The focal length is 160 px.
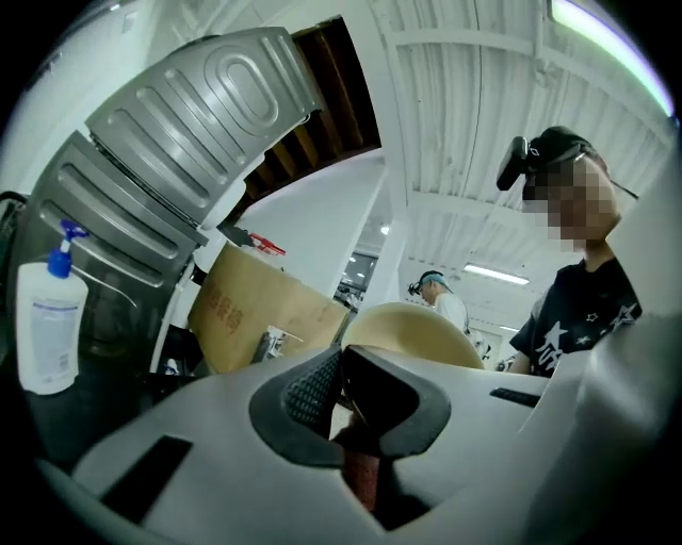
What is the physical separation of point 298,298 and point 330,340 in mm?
459

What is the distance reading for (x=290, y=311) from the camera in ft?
1.608

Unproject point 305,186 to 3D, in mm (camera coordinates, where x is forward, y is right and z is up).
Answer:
(1776, -438, 994)

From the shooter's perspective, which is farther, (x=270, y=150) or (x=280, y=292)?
(x=270, y=150)

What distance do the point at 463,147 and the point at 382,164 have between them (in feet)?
2.802

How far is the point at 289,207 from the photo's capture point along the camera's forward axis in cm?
169.3

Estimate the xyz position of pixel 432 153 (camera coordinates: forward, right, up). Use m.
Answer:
(1.343, 0.946, 1.220)

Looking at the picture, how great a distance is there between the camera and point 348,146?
149.3cm

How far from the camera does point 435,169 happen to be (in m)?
1.498

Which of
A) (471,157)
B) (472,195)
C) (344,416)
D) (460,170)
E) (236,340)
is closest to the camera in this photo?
(344,416)

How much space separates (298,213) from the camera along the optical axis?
1.577 metres

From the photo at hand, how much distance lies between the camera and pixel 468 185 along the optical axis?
1.447m

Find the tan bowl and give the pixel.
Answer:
(410, 325)

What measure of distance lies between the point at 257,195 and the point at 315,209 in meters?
0.896

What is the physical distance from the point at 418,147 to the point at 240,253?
1.885m

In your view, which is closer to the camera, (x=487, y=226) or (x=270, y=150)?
(x=270, y=150)

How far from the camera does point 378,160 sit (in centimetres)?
157.6

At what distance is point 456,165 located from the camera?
1.318m

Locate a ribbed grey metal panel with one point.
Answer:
(192,117)
